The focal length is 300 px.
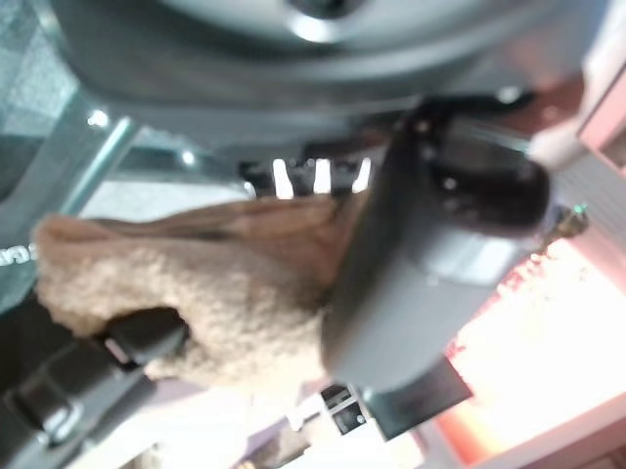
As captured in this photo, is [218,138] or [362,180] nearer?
[218,138]

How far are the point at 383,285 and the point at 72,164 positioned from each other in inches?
13.04

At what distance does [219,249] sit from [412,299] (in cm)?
7.9

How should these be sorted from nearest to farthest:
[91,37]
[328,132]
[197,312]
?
[91,37], [328,132], [197,312]

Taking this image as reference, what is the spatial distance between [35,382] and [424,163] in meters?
0.16

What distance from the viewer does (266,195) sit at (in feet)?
0.40

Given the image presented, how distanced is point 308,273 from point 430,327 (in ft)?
0.18

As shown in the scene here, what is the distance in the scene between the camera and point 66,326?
4.96 inches

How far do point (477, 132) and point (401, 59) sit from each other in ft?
0.06

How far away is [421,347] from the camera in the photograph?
73mm

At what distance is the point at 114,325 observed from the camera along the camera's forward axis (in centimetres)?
12.0

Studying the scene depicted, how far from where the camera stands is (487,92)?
4.9cm

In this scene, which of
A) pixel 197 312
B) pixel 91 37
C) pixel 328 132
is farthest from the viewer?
pixel 197 312

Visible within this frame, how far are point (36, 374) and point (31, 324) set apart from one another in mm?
28

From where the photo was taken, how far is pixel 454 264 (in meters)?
0.05

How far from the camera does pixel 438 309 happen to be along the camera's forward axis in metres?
0.06

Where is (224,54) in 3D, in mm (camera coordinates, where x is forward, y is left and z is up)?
(47, 17, 31)

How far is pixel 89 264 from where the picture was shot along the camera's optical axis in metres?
0.11

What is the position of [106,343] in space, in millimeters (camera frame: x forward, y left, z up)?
(120, 91, -40)

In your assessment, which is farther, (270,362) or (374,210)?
(270,362)

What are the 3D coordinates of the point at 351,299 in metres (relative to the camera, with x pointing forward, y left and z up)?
(0.075, -0.006, -0.013)

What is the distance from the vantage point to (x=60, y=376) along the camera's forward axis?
114mm

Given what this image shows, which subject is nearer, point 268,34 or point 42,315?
point 268,34
